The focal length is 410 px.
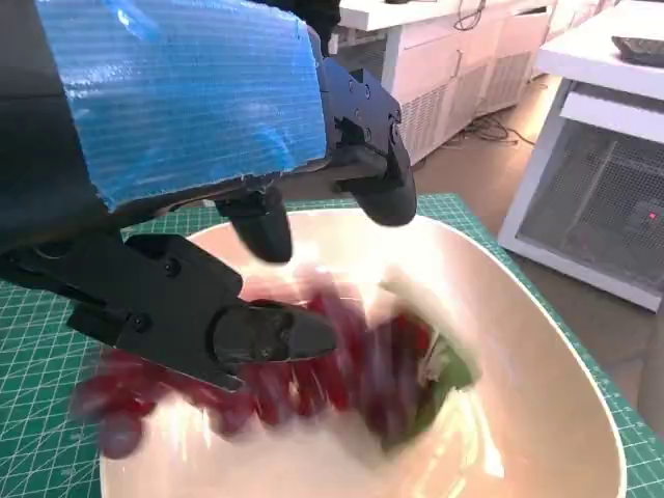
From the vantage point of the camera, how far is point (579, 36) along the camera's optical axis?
3.768ft

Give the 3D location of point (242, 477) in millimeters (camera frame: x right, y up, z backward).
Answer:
(-46, -117, -209)

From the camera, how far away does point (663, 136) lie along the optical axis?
0.94 meters

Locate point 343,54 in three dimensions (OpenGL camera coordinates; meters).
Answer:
(0.051, 0.756, -1.554)

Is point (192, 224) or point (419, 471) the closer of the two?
point (419, 471)

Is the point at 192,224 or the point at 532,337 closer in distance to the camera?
the point at 532,337

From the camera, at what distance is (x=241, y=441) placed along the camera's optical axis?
0.22 m

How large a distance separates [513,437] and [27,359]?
30.4 centimetres

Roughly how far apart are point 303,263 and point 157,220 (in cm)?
16.6

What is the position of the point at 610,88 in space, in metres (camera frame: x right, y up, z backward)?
(0.679, 0.395, -0.977)

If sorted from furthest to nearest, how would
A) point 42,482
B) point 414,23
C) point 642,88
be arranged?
1. point 414,23
2. point 642,88
3. point 42,482

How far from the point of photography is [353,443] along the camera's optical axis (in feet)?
0.75

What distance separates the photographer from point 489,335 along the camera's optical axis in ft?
0.92

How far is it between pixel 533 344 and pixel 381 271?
0.406 feet

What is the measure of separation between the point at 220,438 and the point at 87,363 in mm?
107

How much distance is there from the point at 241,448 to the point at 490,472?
5.44 inches

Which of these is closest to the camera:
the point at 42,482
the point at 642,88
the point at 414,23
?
the point at 42,482

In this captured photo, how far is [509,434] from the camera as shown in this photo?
238 mm

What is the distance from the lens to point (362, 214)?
0.31 meters

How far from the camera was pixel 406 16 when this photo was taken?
4.987 ft

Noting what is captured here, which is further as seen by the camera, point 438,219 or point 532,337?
point 438,219

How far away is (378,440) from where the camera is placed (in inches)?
9.06

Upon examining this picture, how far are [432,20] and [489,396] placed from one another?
178.7 centimetres
